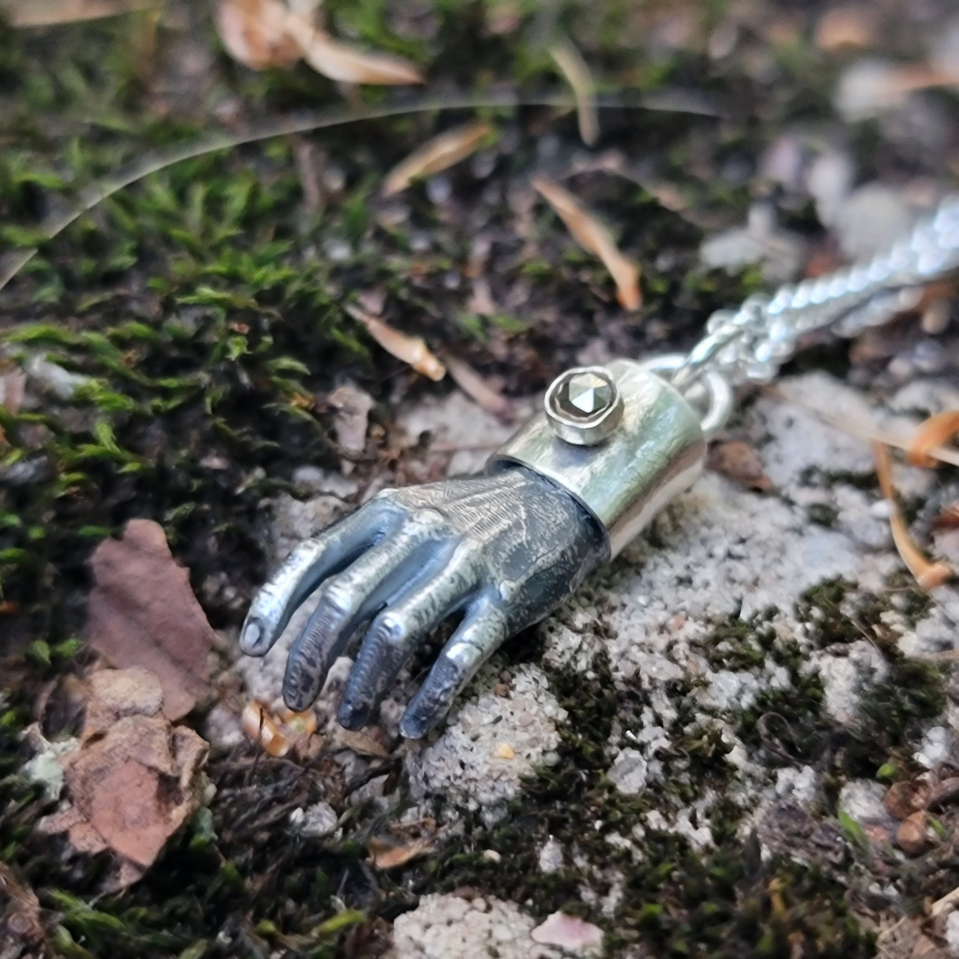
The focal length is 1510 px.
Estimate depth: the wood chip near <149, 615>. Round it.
approx. 0.08 metres
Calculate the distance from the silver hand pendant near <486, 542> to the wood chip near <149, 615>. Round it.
approx. 0.02 metres
